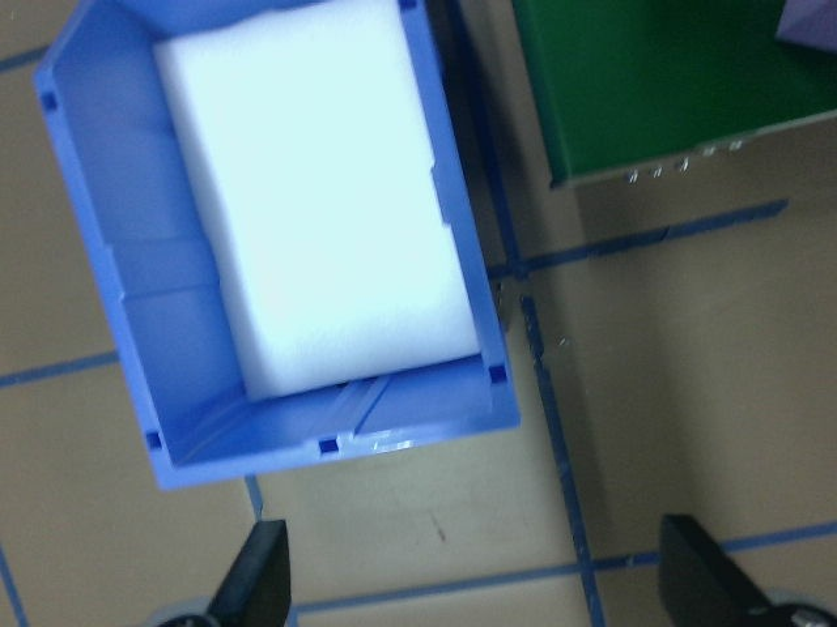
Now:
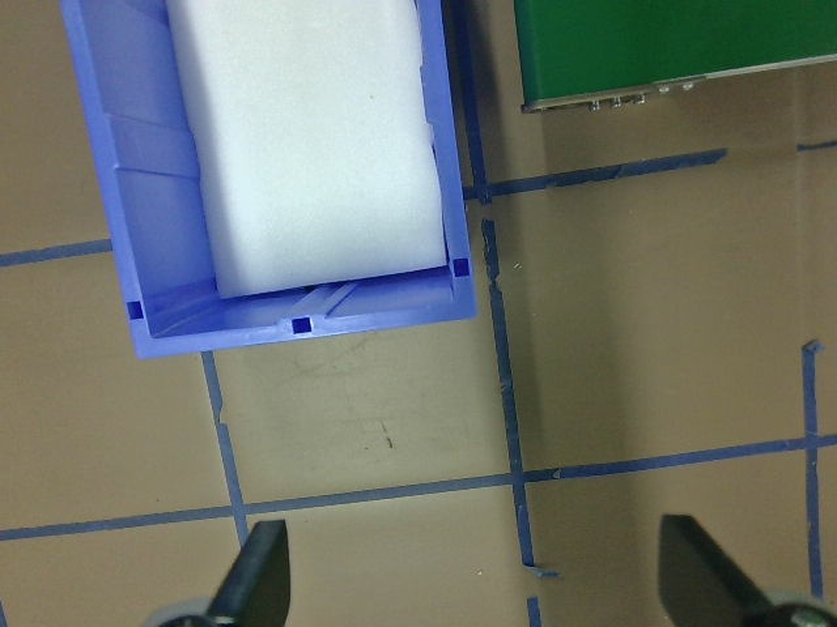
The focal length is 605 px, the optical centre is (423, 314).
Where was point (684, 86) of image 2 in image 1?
[732, 146]
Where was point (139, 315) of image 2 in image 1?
[158, 445]
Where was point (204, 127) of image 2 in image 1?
[221, 230]
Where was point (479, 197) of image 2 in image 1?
[514, 274]
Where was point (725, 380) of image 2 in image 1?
[811, 451]
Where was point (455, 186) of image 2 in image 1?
[480, 290]
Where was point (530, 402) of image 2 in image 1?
[590, 487]
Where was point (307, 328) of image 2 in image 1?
[335, 449]
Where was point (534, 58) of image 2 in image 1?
[558, 131]
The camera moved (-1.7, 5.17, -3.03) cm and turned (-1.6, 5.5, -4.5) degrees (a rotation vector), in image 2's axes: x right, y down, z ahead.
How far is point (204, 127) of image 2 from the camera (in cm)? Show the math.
Same point in image 1: (221, 230)
Lens distortion: small
With the camera's turn undone = (221, 230) rotated by (1.6, -5.5, 4.5) degrees = (161, 191)
Shift in y = 191 - 127 = 64 px
Pixels from centre = 191 - 314 = -123 px
Depth = (focal length * move down - pixels from centre * move ahead) / shift = (605 * 5.17 - (-123) * (-3.03)) / 64 = (3127.85 - 372.69) / 64 = 2755.16 / 64 = 43.0 cm
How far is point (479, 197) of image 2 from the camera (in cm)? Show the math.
Same point in image 1: (514, 274)
Lens distortion: small
With the camera's turn undone = (514, 274) rotated by (1.6, -5.5, 4.5) degrees = (459, 262)
Shift in y = 262 - 197 = 65 px
Pixels from centre = 262 - 314 = -52 px
Depth = (focal length * move down - pixels from centre * move ahead) / shift = (605 * 5.17 - (-52) * (-3.03)) / 65 = (3127.85 - 157.56) / 65 = 2970.29 / 65 = 45.7 cm
